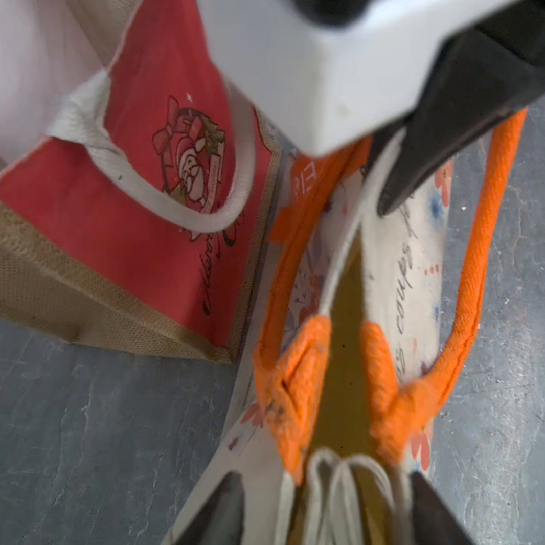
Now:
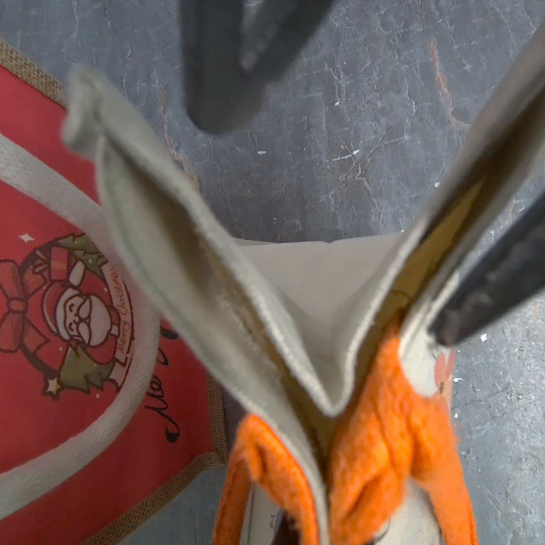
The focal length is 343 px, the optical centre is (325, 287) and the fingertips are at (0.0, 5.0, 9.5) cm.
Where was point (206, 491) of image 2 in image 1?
[205, 384]
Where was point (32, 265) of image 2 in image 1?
[184, 115]
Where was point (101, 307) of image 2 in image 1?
[202, 179]
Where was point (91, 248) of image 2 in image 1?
[213, 137]
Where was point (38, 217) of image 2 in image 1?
[199, 91]
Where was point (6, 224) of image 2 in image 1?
[184, 79]
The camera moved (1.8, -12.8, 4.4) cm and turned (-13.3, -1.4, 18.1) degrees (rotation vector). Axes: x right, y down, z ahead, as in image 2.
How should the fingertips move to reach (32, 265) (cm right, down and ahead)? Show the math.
Match in image 1: (184, 115)
Lens distortion: small, but non-square pixels can throw off triangulation
Depth by eye ≈ 18.8 cm
Right of the camera = (x - centre x) · depth / focal length = (32 - 325) · 18.8 / 343 = -16.1 cm
Down from the camera = (y - centre y) · depth / focal length = (265 - 287) · 18.8 / 343 = -1.2 cm
Offset = (right, down, depth) - fingertips = (-16.1, -1.2, 18.8) - (0.0, 5.0, 9.5) = (-16.1, -6.2, 9.3) cm
If I closed now, would that point be between the fingertips? no
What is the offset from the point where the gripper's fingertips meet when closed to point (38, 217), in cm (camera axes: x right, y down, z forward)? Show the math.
Match in image 1: (199, 91)
Lens distortion: small, but non-square pixels can throw off triangulation
Depth by eye ≈ 19.1 cm
Right of the camera ≈ -16.0 cm
Down from the camera ≈ -3.7 cm
Offset = (right, down, depth) - fingertips = (-16.0, -3.7, 19.1) - (0.0, 5.0, 9.5) = (-16.0, -8.7, 9.6) cm
If I closed now, would that point be between the fingertips? no
